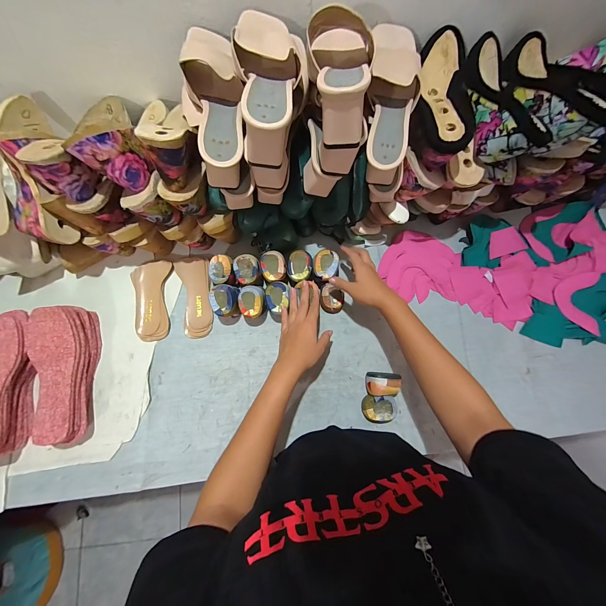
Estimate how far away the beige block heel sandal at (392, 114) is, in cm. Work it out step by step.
Edge pixels: (396, 25), (388, 185)
Physical size ≈ 25.4 cm
Size in the image = √((396 − 388)² + (185 − 25)²) = 160 px
Focal length ≈ 280 px
Depth = focal length × physical size ÷ size in the image = 280 × 25.4 ÷ 160 = 44.5 cm
